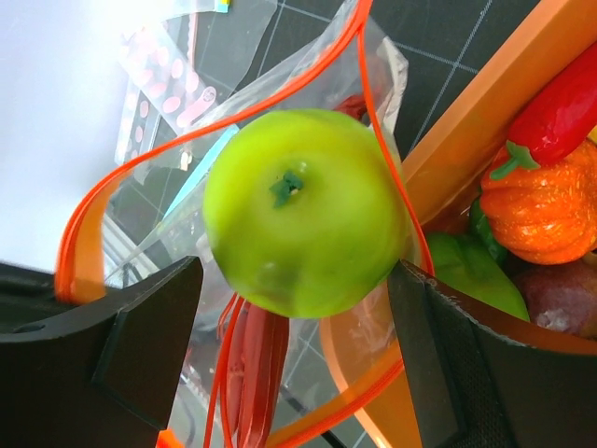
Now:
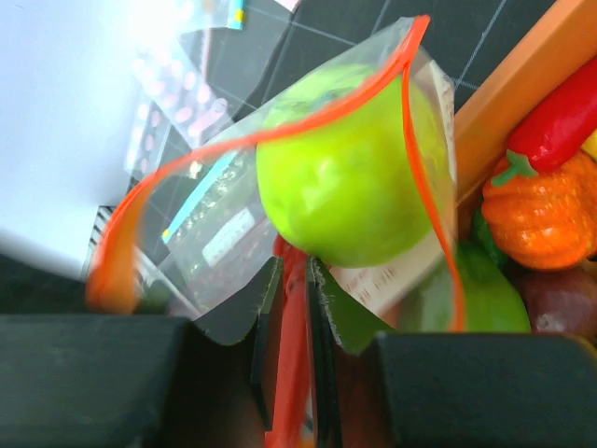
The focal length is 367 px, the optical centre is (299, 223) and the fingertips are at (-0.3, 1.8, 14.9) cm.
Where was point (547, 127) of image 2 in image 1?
[550, 116]
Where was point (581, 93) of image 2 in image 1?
[586, 79]
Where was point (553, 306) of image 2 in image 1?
[555, 303]
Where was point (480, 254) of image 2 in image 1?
[478, 249]
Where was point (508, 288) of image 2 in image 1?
[508, 286]
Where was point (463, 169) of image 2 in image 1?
[461, 159]
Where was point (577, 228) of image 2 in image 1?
[581, 222]
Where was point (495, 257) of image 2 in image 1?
[494, 251]
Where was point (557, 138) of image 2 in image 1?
[560, 128]
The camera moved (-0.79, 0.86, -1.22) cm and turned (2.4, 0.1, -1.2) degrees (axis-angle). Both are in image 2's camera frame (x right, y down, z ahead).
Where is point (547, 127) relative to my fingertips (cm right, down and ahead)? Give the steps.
Match in image 1: (550, 116)
Lens distortion: small
With the camera's turn undone = (550, 116) rotated by (-2.4, -0.1, 1.2) degrees = (548, 138)
Disparity in y = 138 − 127 = 11 px
Pixels from centre = 138 − 223 = -85 px
Depth = (focal length × move down − pixels from centre × move ahead) / disparity = (367 × 0.86 − (-85) × (-1.22)) / 11 = (315.62 − 103.7) / 11 = 211.92 / 11 = 19.3 cm
Right of the camera ≈ 13.2 cm
Down from the camera ≈ -5.1 cm
From the fingertips = (right, down, depth) − fingertips = (13.2, -5.1, 19.3) − (-0.3, 1.8, 14.9) = (13.5, -6.9, 4.4) cm
Between the fingers? no
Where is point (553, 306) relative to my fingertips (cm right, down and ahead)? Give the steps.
Match in image 1: (555, 303)
Lens distortion: small
With the camera's turn undone = (555, 303) rotated by (-2.4, -0.1, 1.2) degrees = (555, 325)
Disparity in y = 325 − 306 = 19 px
Pixels from centre = 325 − 223 = 102 px
Depth = (focal length × move down − pixels from centre × move ahead) / disparity = (367 × 0.86 − 102 × (-1.22)) / 19 = (315.62 − (-124.44)) / 19 = 440.06 / 19 = 23.2 cm
Right of the camera ≈ 16.3 cm
Down from the camera ≈ 5.3 cm
From the fingertips = (right, down, depth) − fingertips = (16.3, 5.3, 23.2) − (-0.3, 1.8, 14.9) = (16.6, 3.5, 8.3) cm
Between the fingers? no
